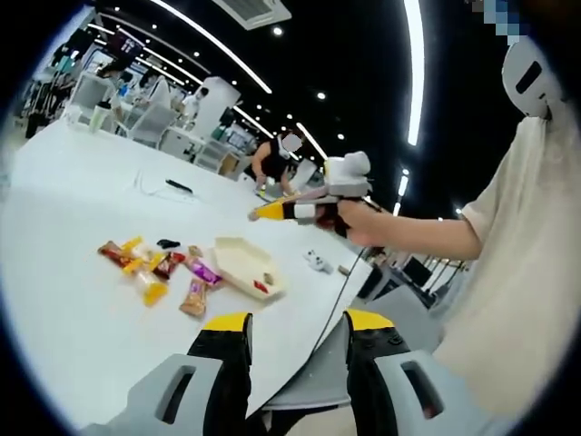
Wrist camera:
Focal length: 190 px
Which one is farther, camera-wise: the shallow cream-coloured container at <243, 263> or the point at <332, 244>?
The point at <332, 244>
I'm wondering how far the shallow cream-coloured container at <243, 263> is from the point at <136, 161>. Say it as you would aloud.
Sixty-two centimetres
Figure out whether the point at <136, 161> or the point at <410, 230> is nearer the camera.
The point at <410, 230>
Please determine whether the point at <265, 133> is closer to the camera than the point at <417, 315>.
No
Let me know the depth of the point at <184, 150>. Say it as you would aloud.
Two hundred fifty centimetres
